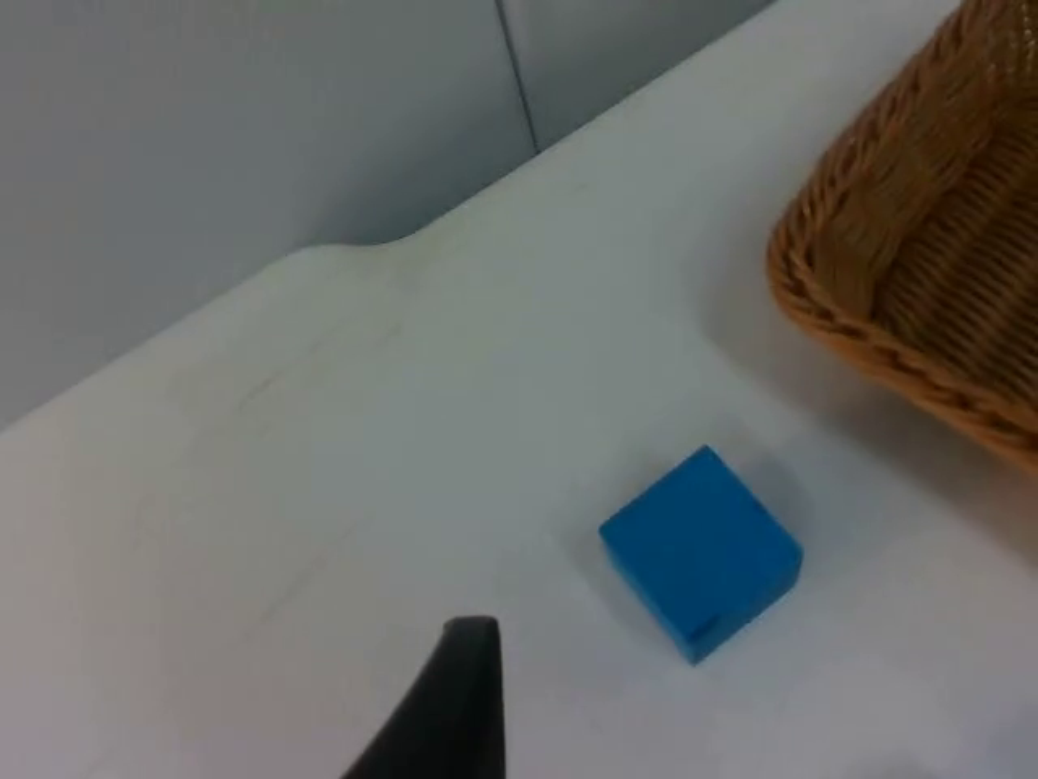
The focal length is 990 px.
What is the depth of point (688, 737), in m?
0.346
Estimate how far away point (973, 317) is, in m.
0.386
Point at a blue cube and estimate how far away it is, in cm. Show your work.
Position in the image: (701, 555)
Endpoints: (641, 600), (763, 503)
Apparent size = sqrt((763 - 641)**2 + (600 - 503)**2) = 156 px
Real size ~ 5.1 cm
Depth = focal length * real size / apparent size = 990 * 5.1 / 156 = 32.4 cm
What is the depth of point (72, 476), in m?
0.442
